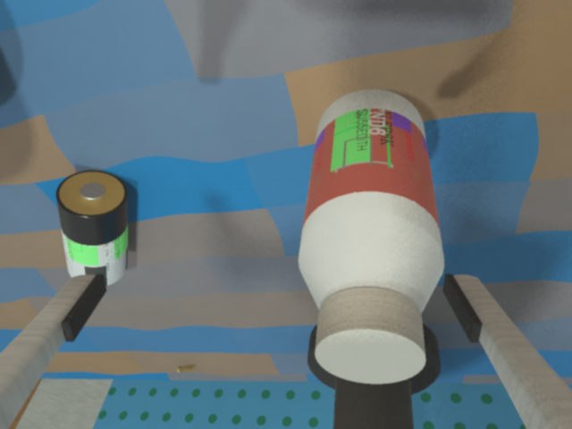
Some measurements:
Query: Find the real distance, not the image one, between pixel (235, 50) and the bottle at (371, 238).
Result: about 0.099 meters
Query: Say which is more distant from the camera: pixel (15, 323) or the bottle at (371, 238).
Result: pixel (15, 323)
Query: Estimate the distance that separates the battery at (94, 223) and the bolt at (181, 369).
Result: about 0.209 meters
